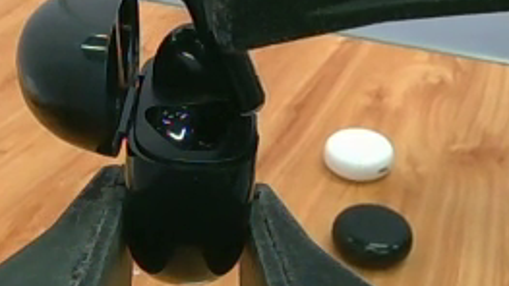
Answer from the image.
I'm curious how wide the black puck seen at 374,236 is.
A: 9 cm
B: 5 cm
B

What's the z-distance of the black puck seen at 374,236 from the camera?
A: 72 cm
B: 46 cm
B

